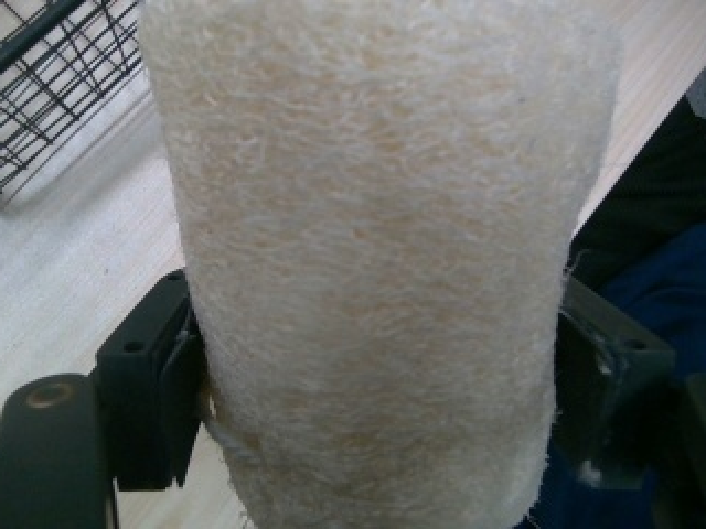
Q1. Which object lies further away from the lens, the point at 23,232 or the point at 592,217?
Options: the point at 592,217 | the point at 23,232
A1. the point at 592,217

